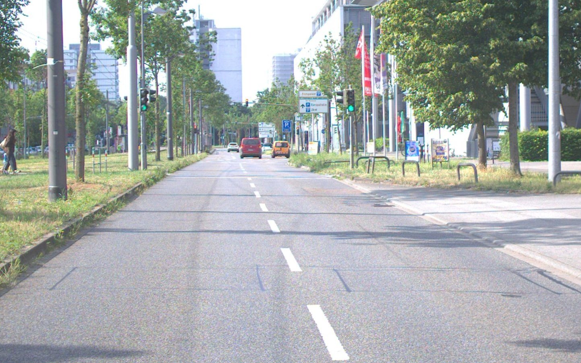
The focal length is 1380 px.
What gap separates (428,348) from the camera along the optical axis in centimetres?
994

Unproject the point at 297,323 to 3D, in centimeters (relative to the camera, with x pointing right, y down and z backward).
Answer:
(5, 113, -1106)

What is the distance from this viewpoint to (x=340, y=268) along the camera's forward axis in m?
15.7

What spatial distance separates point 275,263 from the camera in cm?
1616

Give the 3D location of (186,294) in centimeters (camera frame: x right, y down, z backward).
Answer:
(-98, 106, -1302)

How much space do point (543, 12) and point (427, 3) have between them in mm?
3438

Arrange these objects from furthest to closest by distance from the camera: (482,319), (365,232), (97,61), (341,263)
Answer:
(97,61)
(365,232)
(341,263)
(482,319)

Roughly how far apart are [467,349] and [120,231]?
11719 mm

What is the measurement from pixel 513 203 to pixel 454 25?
1040cm

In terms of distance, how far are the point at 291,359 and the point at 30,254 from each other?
6.76m

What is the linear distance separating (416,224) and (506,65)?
589 inches

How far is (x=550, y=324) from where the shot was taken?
1127 cm

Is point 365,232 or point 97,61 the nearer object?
point 365,232

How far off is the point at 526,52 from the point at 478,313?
27734mm

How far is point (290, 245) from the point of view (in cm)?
1871

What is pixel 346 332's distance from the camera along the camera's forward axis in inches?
418

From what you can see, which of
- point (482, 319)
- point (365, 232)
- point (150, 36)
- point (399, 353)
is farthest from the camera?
point (150, 36)

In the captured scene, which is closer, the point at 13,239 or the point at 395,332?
the point at 395,332

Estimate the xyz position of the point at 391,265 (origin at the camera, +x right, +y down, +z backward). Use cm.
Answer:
(117, 97, -1599)

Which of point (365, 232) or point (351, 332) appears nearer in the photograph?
point (351, 332)

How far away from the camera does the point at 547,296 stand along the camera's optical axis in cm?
1329

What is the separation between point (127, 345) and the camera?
387 inches

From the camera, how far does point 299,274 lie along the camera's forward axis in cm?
1479
